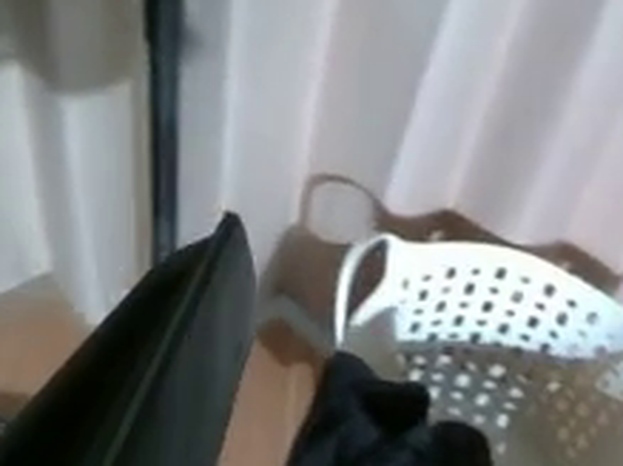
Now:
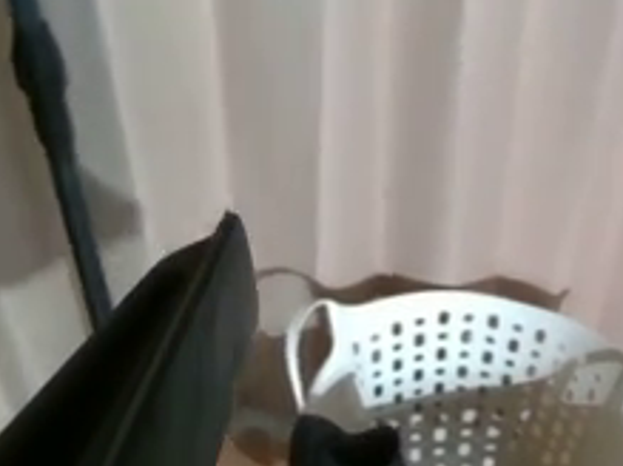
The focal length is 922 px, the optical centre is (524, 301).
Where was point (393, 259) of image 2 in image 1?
[466, 202]
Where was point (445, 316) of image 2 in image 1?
[501, 273]
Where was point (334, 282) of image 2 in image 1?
[400, 209]
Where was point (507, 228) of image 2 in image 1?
[591, 201]
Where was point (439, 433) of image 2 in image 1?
[462, 378]
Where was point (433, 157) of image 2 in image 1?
[541, 116]
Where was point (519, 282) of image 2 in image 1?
[585, 254]
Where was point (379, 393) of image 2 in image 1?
[415, 329]
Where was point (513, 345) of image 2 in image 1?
[562, 318]
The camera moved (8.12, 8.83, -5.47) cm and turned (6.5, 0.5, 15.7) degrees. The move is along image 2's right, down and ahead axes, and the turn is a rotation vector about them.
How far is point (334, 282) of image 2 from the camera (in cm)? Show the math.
In image 1: (400, 209)
Lens distortion: small
Without the rotation = (400, 209) rotated by (-6.5, -0.5, -15.7) degrees = (386, 351)
Disparity in y = 351 − 282 = 69 px
Pixels from centre = 351 − 301 = 50 px
Depth = (focal length × move down − pixels from centre × move ahead) / disparity = (922 × 8.83 − 50 × (-5.47)) / 69 = (8141.26 − (-273.5)) / 69 = 8414.76 / 69 = 122.0 cm
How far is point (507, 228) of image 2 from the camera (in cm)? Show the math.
In image 1: (591, 201)
Lens distortion: small
Without the rotation = (591, 201) rotated by (-6.5, -0.5, -15.7) degrees = (567, 292)
Disparity in y = 292 − 228 = 64 px
Pixels from centre = 292 − 301 = -9 px
Depth = (focal length × move down − pixels from centre × move ahead) / disparity = (922 × 8.83 − (-9) × (-5.47)) / 64 = (8141.26 − 49.23) / 64 = 8092.03 / 64 = 126.4 cm
